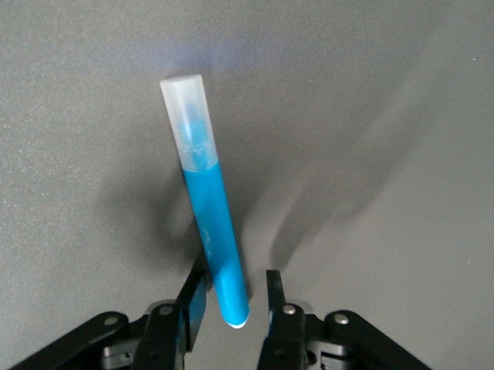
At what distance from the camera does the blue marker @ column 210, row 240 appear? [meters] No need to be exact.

0.14 meters

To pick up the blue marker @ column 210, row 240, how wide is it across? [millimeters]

16 millimeters

